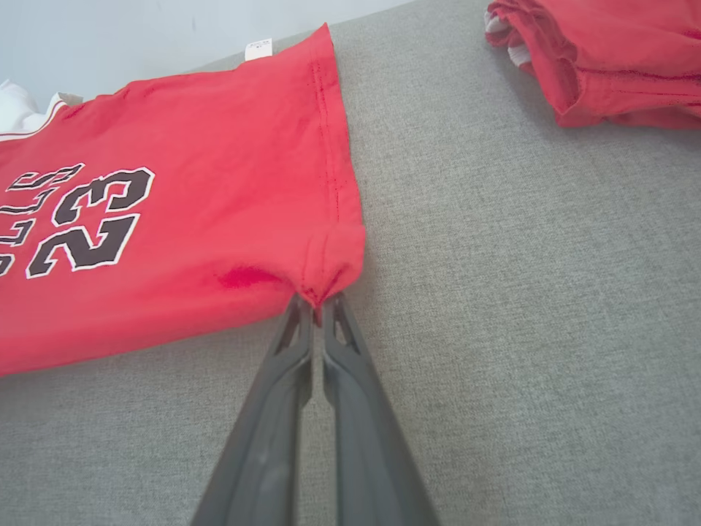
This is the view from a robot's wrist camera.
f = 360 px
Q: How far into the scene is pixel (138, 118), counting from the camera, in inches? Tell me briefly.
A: The distance from the camera to pixel (138, 118) is 12.5 in.
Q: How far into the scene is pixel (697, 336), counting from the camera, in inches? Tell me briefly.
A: The distance from the camera to pixel (697, 336) is 5.7 in.
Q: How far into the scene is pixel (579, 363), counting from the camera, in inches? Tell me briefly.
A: The distance from the camera to pixel (579, 363) is 5.8 in.
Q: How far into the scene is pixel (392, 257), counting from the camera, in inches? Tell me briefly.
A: The distance from the camera to pixel (392, 257) is 7.3 in.
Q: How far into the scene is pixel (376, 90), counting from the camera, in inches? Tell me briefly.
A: The distance from the camera to pixel (376, 90) is 10.7 in.
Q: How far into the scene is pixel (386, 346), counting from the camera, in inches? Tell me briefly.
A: The distance from the camera to pixel (386, 346) is 6.4 in.
